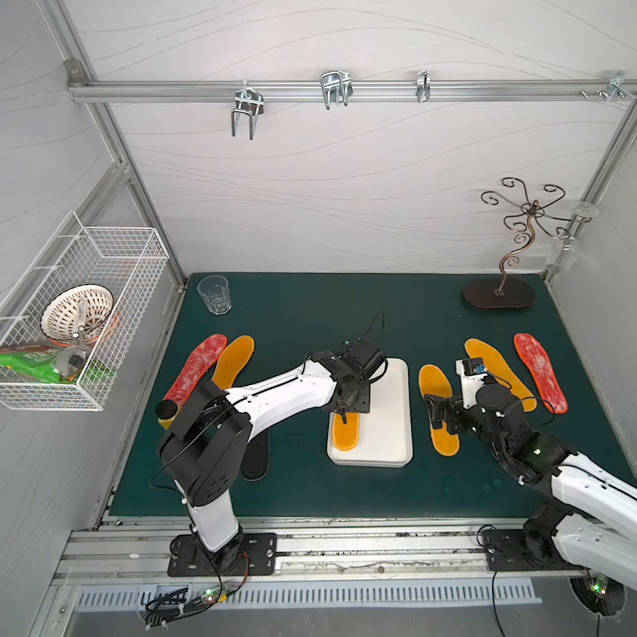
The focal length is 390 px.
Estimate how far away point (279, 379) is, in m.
0.564
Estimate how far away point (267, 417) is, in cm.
51.1
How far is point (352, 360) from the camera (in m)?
0.709
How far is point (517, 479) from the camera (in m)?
0.603
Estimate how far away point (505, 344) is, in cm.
107.9
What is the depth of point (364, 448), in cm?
89.1
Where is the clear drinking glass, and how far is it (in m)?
(214, 289), 1.159 m
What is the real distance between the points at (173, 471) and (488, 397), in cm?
47.7
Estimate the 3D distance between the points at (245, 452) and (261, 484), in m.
0.420
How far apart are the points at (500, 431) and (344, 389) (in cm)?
26.3
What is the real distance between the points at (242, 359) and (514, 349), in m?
0.742
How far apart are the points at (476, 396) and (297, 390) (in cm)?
30.2
